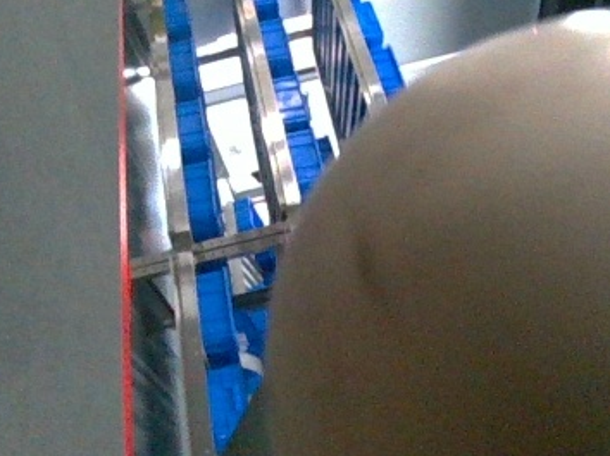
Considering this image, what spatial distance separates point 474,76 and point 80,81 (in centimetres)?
77.6

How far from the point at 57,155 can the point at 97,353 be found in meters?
0.192

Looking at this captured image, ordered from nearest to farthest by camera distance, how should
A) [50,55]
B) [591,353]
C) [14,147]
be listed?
[591,353] → [14,147] → [50,55]

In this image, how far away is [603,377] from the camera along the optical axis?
0.186 ft

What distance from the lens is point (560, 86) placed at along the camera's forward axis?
67mm

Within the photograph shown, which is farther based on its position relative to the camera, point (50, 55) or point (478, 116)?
point (50, 55)

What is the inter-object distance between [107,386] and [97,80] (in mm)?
395

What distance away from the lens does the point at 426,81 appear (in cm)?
7.5

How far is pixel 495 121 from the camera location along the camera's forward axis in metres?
0.067

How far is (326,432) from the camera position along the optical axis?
0.227 ft

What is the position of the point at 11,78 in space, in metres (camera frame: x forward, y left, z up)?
(0.587, 0.253, 0.130)

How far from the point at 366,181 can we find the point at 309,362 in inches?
0.76

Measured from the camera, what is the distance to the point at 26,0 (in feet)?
2.200

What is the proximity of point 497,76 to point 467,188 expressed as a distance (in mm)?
14

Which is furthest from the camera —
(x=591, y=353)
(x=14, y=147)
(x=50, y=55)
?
(x=50, y=55)

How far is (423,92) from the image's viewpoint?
0.074 m

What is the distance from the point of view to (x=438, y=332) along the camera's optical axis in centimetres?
6.2

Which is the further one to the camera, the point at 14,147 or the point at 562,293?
the point at 14,147

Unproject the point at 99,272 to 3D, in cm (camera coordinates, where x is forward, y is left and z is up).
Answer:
(69.0, 20.5, -4.5)

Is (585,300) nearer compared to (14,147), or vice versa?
(585,300)

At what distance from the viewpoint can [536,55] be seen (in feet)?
0.231

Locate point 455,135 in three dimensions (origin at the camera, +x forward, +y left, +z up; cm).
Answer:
(6.8, -1.5, 0.9)

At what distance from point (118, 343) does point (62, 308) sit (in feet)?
0.402
